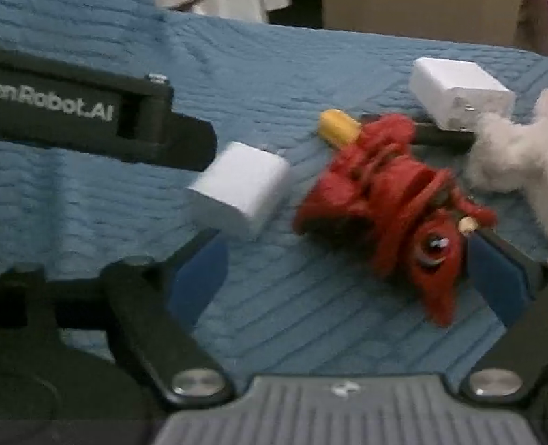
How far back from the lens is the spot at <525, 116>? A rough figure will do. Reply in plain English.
It's roughly 12 inches from the lens.

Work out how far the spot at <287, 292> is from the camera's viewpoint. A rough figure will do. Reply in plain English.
It's roughly 10 inches from the lens.

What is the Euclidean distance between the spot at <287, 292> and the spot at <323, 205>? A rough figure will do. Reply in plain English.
About 2 inches apart.

